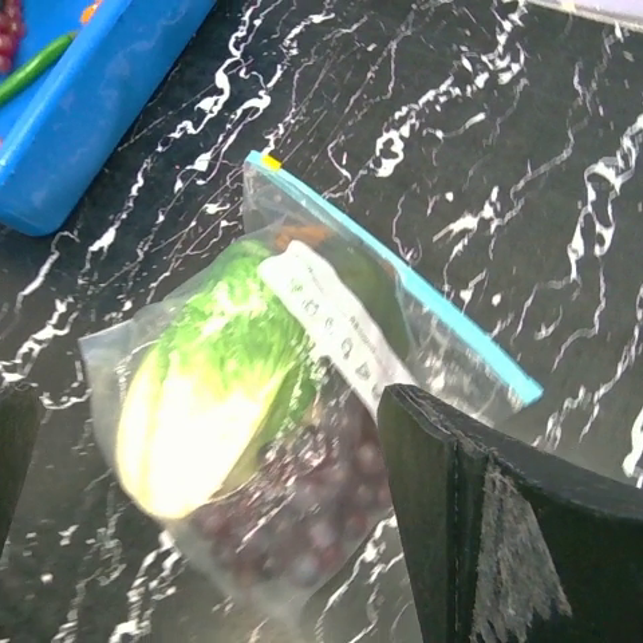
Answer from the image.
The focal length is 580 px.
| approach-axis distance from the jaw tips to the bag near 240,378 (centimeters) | 11 |
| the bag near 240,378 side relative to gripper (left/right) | right |
